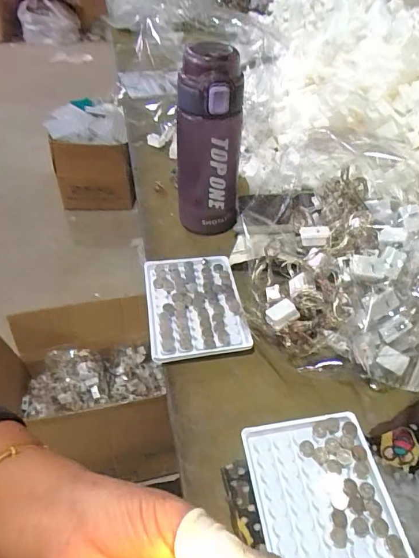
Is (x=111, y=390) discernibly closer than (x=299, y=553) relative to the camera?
No

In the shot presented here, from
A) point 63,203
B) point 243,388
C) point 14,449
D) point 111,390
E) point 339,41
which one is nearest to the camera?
point 14,449

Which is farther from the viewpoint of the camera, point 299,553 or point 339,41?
point 339,41

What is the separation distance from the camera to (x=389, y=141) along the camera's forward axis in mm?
511

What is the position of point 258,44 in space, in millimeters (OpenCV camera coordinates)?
(66, -318, 568)

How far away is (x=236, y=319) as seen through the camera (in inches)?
16.46

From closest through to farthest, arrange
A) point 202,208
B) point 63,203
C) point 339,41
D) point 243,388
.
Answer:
point 243,388, point 202,208, point 339,41, point 63,203

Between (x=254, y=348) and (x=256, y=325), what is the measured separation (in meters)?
0.025

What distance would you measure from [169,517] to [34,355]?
0.881 metres

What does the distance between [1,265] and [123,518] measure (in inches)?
62.31

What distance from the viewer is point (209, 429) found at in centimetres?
34.7

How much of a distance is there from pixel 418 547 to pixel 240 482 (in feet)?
0.415

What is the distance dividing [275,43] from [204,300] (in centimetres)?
38.3

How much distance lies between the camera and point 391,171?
0.510 metres

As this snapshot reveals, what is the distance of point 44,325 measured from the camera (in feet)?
3.203

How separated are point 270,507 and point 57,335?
31.68 inches

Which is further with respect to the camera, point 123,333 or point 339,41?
point 123,333

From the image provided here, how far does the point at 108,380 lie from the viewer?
96.7 cm

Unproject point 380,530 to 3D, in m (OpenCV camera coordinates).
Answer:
(0.116, 0.170, 0.286)

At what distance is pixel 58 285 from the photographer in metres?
1.503

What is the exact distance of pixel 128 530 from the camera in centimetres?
22.7

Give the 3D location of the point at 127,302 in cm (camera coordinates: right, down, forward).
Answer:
(-18.7, 5.4, 97.2)

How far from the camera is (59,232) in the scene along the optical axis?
5.365 ft
